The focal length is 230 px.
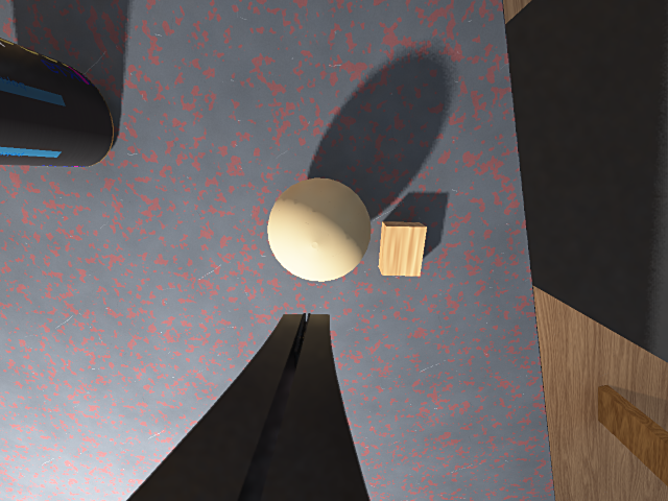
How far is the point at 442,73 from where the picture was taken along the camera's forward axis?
152 millimetres

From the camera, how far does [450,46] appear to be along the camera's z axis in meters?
0.148

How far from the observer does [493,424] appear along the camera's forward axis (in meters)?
0.249

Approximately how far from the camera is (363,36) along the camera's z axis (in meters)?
0.147

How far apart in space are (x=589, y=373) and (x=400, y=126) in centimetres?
187.6

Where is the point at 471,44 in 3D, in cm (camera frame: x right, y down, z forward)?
(8.7, -13.1, 14.7)

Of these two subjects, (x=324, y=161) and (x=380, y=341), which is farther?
(x=380, y=341)

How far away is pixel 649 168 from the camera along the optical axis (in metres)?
0.383

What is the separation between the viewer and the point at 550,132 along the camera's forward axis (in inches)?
20.93

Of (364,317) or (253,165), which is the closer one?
(253,165)

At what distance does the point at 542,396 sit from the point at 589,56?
581 millimetres

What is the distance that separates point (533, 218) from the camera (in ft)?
2.186

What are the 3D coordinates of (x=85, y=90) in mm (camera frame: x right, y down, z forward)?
(-158, -102, 147)

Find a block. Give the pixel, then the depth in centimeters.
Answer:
(402, 248), 17.2 centimeters

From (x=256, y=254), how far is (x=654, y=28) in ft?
2.054

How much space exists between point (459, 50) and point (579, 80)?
1.720 ft

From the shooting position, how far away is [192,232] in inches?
7.51

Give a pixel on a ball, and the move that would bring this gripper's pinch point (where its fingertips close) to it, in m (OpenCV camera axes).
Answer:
[319, 230], offset (0.003, -0.037, 0.035)
